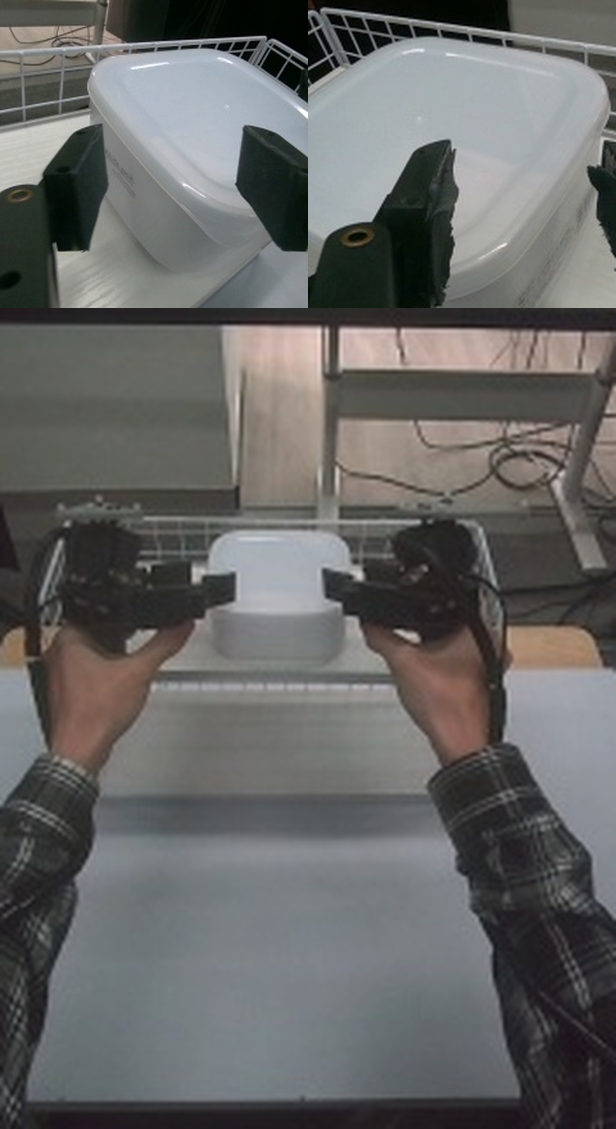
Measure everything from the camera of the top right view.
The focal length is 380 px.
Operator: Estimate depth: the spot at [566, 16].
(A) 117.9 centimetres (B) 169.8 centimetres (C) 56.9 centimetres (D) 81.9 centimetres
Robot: (B) 169.8 centimetres
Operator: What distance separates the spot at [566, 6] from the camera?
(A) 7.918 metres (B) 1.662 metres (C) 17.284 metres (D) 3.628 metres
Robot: (B) 1.662 metres
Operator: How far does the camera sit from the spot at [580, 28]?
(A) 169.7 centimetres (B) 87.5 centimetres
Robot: (A) 169.7 centimetres
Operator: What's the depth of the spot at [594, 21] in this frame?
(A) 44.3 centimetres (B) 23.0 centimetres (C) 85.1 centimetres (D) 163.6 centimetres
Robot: (D) 163.6 centimetres
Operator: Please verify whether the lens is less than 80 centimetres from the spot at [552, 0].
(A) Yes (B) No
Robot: (B) No
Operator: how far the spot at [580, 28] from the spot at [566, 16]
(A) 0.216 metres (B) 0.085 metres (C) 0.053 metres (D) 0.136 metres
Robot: (B) 0.085 metres
